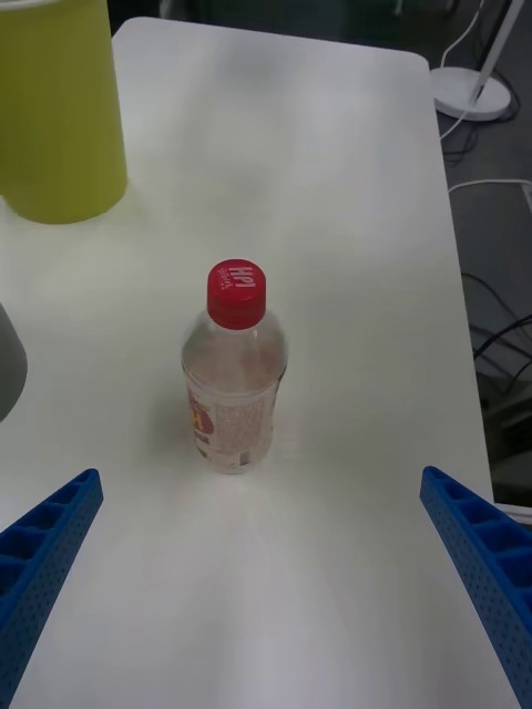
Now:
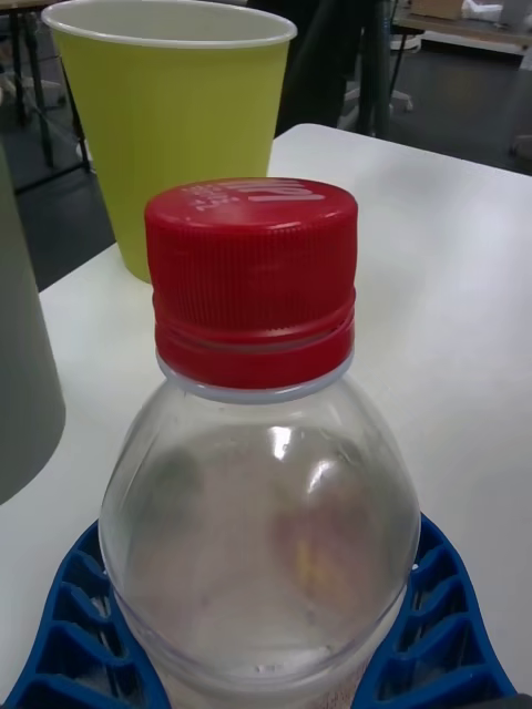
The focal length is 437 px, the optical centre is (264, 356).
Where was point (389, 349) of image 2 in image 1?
[258, 231]
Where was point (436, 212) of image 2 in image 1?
[275, 98]
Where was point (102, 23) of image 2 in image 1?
out of view
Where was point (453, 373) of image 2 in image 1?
[308, 238]
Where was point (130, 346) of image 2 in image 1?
[51, 280]
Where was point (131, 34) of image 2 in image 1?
out of view
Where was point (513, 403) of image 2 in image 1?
[351, 250]
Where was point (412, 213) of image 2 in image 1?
[255, 103]
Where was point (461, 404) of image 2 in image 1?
[316, 260]
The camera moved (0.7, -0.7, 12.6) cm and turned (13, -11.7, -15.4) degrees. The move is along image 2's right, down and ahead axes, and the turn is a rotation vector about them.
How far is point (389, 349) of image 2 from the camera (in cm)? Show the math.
Match in image 1: (258, 231)
Lens distortion: small
Without the rotation = (258, 231) rotated by (-13, 11.7, 15.4) degrees = (366, 346)
Parallax in x = 366 - 389 = -23 px
Pixels from centre = 366 - 264 = 102 px
Depth = (focal length * move right - pixels from centre * move ahead) / parallax = (437 * 0.7 - 102 * 12.6) / (-23) = (305.9 - 1285.2) / (-23) = -979.3 / (-23) = 42.6 cm
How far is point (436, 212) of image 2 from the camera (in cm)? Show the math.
Match in image 1: (275, 98)
Lens distortion: small
Without the rotation = (275, 98) rotated by (-13, 11.7, 15.4) degrees = (412, 232)
Parallax in x = 412 - 436 = -24 px
Pixels from centre = 412 - 264 = 148 px
Depth = (focal length * move right - pixels from centre * move ahead) / parallax = (437 * 0.7 - 148 * 12.6) / (-24) = (305.9 - 1864.8) / (-24) = -1558.9 / (-24) = 65.0 cm
